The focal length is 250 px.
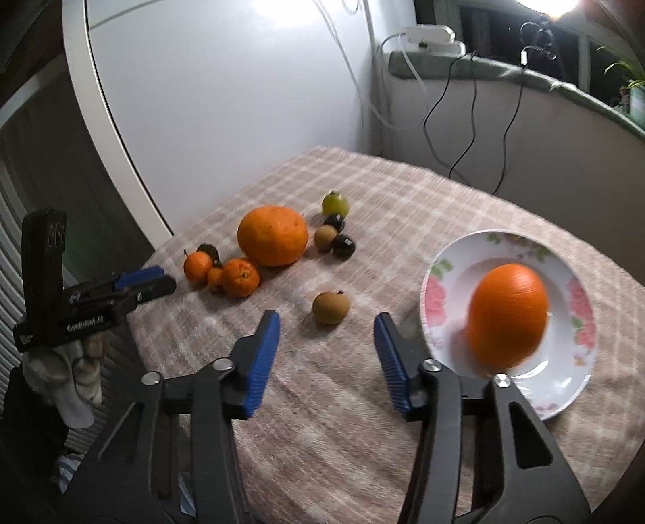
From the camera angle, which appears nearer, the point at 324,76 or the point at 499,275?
the point at 499,275

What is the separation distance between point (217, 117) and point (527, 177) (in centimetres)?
67.0

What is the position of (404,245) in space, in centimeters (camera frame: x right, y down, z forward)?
(8.6, -1.0, 25.9)

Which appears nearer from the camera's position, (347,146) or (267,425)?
(267,425)

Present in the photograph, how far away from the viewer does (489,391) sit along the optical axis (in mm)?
61

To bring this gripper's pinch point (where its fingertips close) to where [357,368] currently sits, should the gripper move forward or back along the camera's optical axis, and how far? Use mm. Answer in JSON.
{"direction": "forward", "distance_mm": 44}

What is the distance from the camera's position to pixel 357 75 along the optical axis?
0.510 m

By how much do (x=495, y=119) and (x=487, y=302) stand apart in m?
0.510

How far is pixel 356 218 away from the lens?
1.000ft

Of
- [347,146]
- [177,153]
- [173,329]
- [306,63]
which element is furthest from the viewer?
[347,146]

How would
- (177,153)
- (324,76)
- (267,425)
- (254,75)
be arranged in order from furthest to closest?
(324,76), (254,75), (177,153), (267,425)

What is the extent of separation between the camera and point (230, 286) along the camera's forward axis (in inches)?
9.01

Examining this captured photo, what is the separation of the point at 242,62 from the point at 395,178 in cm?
33.1

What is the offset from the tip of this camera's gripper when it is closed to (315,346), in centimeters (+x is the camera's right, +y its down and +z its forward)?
(-0.8, 3.8, 6.4)

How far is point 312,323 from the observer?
209 mm

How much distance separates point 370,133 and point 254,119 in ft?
1.237

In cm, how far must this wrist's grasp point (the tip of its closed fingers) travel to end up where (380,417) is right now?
8.7

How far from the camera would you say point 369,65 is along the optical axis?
517 millimetres

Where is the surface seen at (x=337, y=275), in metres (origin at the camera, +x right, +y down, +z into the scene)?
(0.013, 0.020, 0.246)

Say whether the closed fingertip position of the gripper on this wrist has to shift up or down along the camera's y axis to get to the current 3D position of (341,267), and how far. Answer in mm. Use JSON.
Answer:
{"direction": "up", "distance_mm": 23}

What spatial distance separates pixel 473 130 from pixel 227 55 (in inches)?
21.20

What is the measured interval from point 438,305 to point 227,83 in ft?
1.431

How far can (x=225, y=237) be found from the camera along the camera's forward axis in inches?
12.64

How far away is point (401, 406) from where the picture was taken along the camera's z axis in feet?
0.213

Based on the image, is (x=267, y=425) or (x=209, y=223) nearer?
(x=267, y=425)

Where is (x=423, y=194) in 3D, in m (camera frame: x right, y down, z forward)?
(0.138, -0.085, 0.319)

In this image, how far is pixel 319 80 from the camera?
0.444 m
